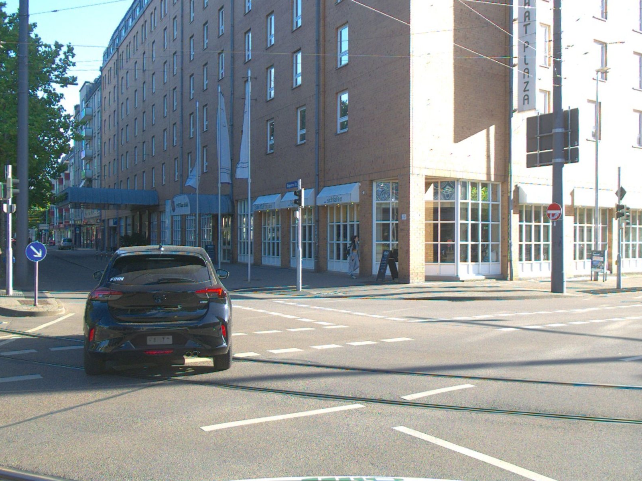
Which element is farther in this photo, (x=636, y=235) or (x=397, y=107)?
(x=636, y=235)

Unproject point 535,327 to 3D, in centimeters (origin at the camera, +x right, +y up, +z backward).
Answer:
(403, -156, -1222)

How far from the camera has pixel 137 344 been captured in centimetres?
672

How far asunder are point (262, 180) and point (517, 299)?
19.6 metres

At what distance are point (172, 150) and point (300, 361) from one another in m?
47.3

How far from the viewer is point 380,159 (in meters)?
25.6

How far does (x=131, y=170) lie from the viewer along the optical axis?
224ft

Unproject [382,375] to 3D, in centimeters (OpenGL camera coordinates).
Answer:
(73, -152, -766)

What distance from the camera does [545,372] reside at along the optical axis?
7.71m

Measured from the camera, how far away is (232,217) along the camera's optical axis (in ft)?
132

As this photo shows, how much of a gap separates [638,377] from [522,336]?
3.65 meters

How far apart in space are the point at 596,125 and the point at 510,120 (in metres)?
4.09

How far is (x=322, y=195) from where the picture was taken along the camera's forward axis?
2943cm

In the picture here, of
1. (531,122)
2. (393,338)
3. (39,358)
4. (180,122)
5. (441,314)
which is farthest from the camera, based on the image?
(180,122)

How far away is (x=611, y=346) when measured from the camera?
973 centimetres

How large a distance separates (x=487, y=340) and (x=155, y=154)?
172 feet

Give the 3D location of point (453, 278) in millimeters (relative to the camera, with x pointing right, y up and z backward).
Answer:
(5194, -1428, -25499)

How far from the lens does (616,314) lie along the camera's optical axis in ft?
48.4

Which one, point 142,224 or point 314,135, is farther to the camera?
point 142,224

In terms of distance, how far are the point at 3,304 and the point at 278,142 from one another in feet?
63.4

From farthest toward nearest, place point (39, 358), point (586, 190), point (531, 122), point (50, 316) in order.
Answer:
point (586, 190) → point (531, 122) → point (50, 316) → point (39, 358)

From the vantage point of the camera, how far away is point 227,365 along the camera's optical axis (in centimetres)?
720

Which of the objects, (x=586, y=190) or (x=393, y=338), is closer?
(x=393, y=338)
